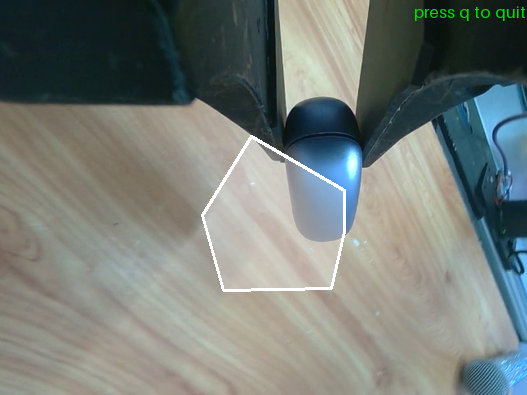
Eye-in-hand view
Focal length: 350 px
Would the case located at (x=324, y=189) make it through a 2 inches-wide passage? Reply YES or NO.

YES

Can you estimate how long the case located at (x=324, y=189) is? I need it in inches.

2.2 inches

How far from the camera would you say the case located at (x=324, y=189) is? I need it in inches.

4.8 inches

